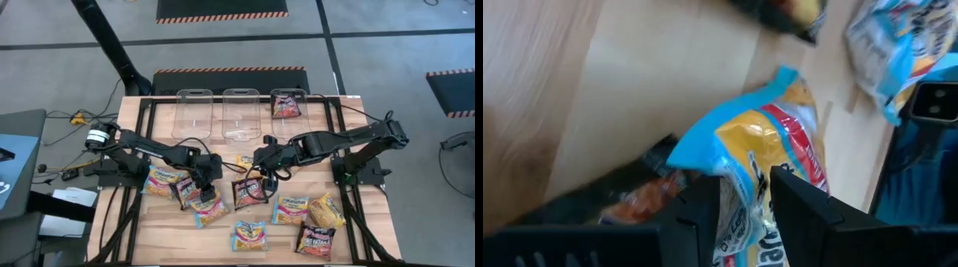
What vertical offset, in the gripper frame, lies between the blue packet at pixel 768,141 and the gripper's approach axis? Report lengths in centimeters.

up 1.6 cm

In the direction the gripper is pointing, how far off is the blue packet at pixel 768,141? Report lengths in centimeters.

0.6 cm

does the gripper need to shift left to line up with the blue packet at pixel 768,141
A) Yes
B) No

B

